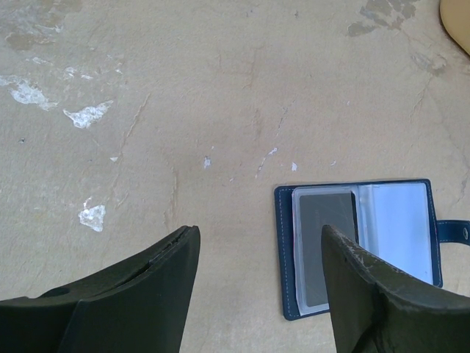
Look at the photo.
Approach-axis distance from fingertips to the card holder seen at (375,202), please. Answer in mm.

approx. 86 millimetres

